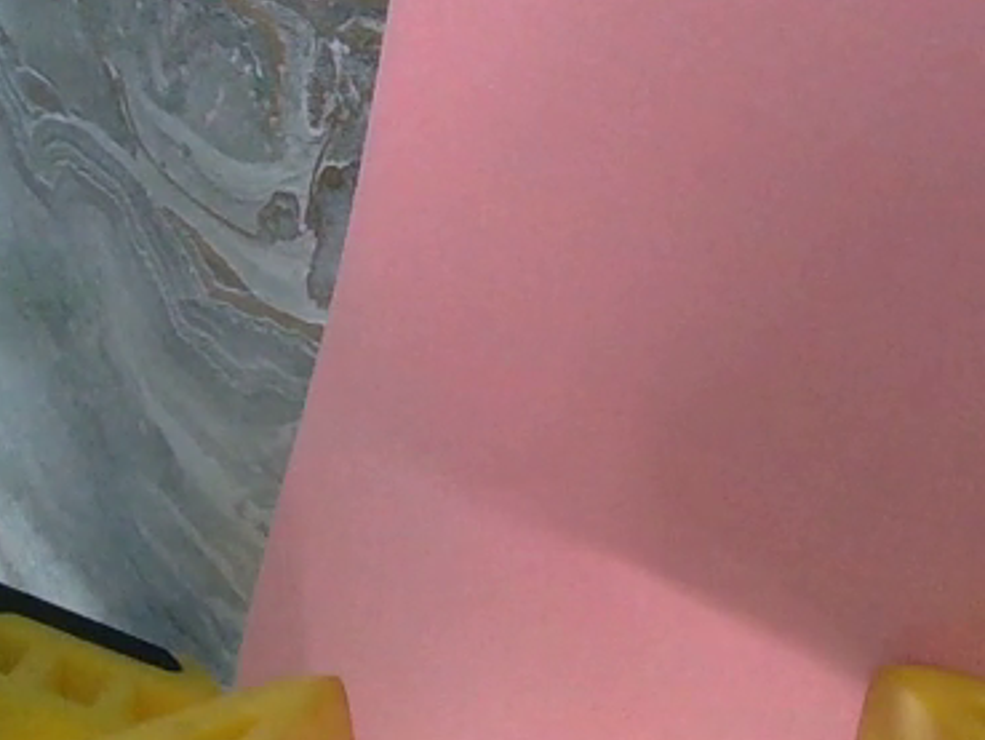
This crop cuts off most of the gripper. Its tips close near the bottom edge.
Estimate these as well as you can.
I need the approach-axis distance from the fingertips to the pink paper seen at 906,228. About 0.9cm.
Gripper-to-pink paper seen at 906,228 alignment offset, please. Right: 2.3cm, up: 4.3cm.
